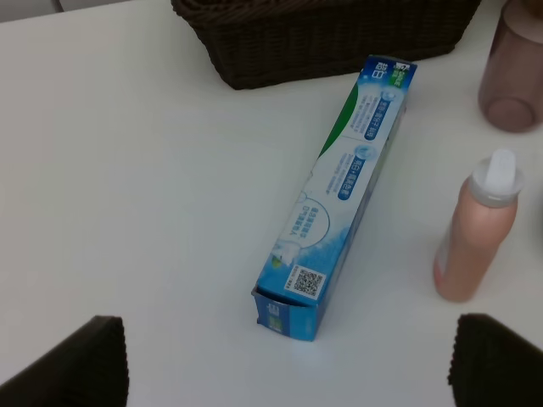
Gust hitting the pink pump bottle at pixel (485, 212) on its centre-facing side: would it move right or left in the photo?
right
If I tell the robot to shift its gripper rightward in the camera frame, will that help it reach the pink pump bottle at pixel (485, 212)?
yes
